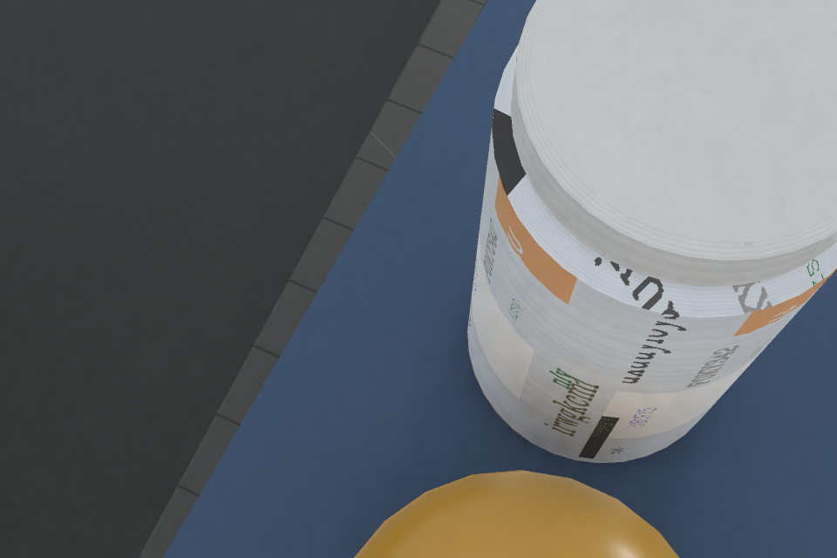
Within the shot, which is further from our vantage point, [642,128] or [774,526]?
[774,526]

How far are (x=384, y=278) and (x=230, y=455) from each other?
0.205 feet

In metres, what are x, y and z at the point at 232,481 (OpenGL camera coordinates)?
(-0.048, -0.052, -0.296)

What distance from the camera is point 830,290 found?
12.39 inches

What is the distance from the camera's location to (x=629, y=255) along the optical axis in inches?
7.07

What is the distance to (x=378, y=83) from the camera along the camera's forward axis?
1438mm

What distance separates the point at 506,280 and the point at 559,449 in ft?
0.26

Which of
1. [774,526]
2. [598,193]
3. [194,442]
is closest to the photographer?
[598,193]

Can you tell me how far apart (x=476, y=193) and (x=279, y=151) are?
110.2 centimetres

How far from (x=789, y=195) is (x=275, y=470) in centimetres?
16.6

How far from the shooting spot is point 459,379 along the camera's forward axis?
0.31 metres

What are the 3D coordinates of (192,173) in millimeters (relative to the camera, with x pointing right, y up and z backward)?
(-272, 127, -1394)

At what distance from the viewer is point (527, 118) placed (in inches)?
7.11

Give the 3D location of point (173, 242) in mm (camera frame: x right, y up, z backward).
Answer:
(-287, 42, -1361)

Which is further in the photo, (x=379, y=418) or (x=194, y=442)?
(x=194, y=442)

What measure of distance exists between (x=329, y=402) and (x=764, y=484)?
0.373 feet

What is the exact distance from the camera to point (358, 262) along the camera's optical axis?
31.8 centimetres

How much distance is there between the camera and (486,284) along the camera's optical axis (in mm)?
243

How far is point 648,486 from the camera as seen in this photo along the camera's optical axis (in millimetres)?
295

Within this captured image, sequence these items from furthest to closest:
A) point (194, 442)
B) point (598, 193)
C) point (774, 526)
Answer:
1. point (194, 442)
2. point (774, 526)
3. point (598, 193)

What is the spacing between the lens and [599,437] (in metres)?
0.27

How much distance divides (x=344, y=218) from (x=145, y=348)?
0.69m

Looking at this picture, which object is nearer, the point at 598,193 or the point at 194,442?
the point at 598,193
